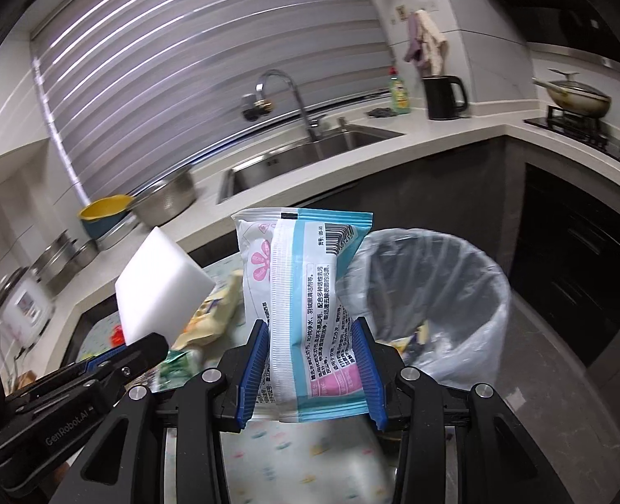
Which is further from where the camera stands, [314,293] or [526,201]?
[526,201]

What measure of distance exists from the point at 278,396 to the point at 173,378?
9.95 inches

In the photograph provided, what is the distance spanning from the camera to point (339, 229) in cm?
13.0

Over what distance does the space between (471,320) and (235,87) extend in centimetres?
114.6

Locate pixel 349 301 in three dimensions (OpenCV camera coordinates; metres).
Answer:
(0.062, 0.077, 0.391)

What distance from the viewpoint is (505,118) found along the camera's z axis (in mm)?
657

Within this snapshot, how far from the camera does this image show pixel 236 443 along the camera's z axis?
0.688 feet

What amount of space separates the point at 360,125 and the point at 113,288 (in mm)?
1038

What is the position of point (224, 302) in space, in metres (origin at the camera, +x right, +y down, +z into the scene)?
(-0.116, 0.068, 0.330)

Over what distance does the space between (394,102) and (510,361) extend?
120.0 cm

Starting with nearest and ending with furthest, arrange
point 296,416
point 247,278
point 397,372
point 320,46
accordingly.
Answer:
point 397,372 < point 296,416 < point 247,278 < point 320,46

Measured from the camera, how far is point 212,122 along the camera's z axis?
37.48 inches

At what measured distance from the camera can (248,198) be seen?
0.593 meters

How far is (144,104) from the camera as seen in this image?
2.621ft

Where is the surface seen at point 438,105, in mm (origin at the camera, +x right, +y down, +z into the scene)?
(451, -524, 712)

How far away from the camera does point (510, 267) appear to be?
87.7 centimetres

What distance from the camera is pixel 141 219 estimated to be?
0.694 metres

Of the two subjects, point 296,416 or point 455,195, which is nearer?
point 296,416

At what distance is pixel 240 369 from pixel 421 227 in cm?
75.8

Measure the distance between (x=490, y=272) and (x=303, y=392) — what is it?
12.07 inches

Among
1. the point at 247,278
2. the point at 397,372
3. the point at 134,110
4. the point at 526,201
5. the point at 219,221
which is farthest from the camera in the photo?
the point at 134,110

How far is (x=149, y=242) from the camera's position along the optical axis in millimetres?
174

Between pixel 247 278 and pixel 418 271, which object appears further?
pixel 418 271
